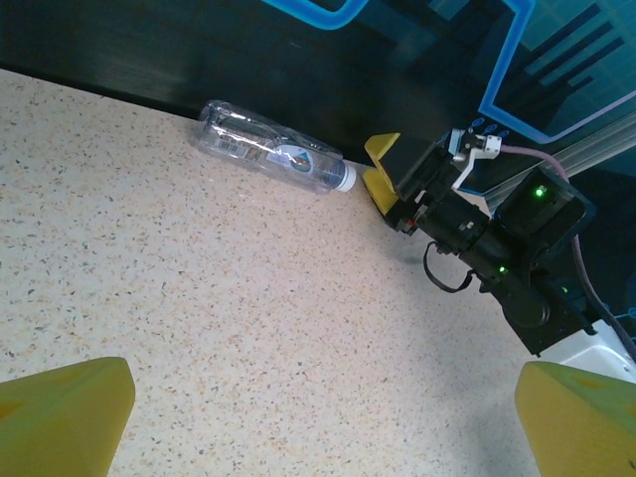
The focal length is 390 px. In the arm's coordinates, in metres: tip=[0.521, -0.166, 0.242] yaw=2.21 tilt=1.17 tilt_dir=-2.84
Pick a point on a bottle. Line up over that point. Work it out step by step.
Bottle: pixel (235, 134)
Spot straight below the gripper: (109, 444)
Offset right in the image ≈ 0.027 m
Offset up in the image ≈ 0.252 m
Image right, in the arm's axes = (cos(yaw), sin(yaw)) = (cos(2.21), sin(2.21)) = (-0.597, 0.803)
Image up, in the arm's axes = (-sin(yaw), cos(yaw)) = (-0.803, -0.597)
Move = offset right × image right + offset up × image up = 0.027 × (-0.597, 0.803) + 0.252 × (-0.803, -0.597) = (-0.218, -0.129) m
New position = tip + move = (0.521, -0.166) + (-0.218, -0.129) = (0.303, -0.295) m
Length of the move = √((-0.218)² + (-0.129)²) = 0.253 m
Lined up before the move (within 0.02 m)? 0.253 ≥ 0.02, so no
